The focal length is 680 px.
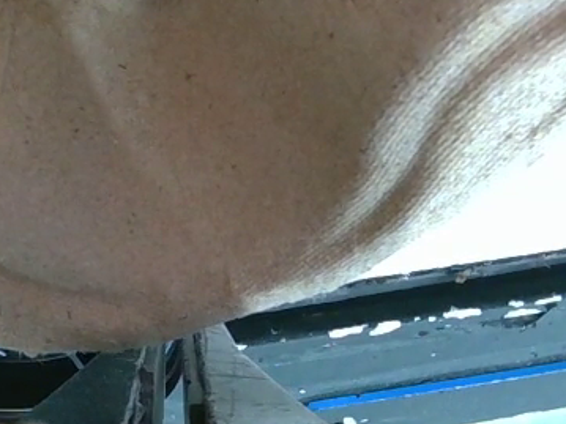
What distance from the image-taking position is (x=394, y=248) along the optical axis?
81mm

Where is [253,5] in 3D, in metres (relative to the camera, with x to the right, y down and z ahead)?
(-0.004, -0.025, 0.083)

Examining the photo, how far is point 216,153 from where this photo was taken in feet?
0.28

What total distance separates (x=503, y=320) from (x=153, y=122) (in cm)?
24.6

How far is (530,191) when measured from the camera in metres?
0.23

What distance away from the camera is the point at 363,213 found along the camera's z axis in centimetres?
7.9

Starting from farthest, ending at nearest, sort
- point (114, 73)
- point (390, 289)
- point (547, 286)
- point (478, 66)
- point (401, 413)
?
1. point (401, 413)
2. point (547, 286)
3. point (390, 289)
4. point (114, 73)
5. point (478, 66)

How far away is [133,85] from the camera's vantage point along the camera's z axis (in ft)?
0.29

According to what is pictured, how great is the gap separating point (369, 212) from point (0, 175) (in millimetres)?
41

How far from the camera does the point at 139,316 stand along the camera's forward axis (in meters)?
0.08

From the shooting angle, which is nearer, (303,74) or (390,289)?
(303,74)

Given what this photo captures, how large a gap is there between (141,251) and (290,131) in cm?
2.3

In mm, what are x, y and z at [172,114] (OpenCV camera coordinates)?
(-15, -13, 88)

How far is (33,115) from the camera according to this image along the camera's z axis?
7.6 centimetres

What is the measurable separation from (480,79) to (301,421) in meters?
0.04

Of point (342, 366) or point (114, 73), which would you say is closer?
point (114, 73)

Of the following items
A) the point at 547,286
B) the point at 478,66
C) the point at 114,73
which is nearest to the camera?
the point at 478,66

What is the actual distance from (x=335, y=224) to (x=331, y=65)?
18 mm

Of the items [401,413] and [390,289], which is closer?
[390,289]

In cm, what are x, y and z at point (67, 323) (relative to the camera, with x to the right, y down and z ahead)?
(-2.5, 1.3, 7.7)

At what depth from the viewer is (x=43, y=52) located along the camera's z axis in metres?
0.08

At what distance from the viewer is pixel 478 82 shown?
6.7 centimetres

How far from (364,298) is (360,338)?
0.060ft
